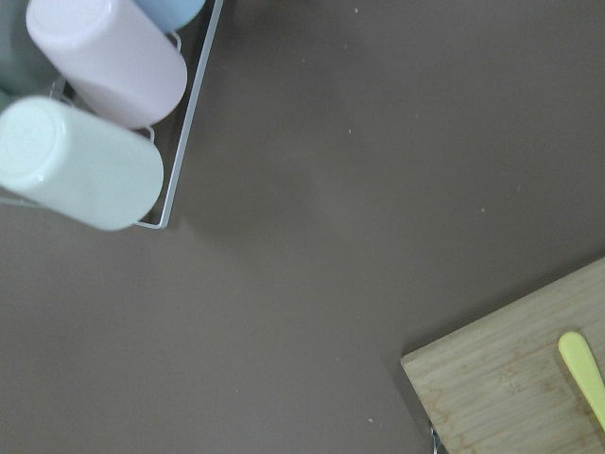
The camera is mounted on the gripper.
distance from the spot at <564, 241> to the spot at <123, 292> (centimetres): 39
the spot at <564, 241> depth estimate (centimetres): 37
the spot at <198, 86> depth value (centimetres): 39
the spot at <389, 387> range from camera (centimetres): 38
